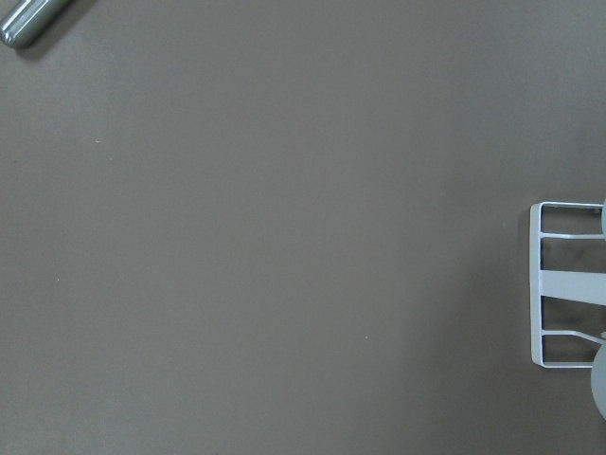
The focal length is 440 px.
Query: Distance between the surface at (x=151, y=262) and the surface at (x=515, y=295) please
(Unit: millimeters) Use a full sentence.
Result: The segment joining the surface at (x=151, y=262) and the surface at (x=515, y=295) has a length of 298 millimeters.
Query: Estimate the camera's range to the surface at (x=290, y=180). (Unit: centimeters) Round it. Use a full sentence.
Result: The camera sees the surface at (x=290, y=180) at a depth of 36 centimeters.
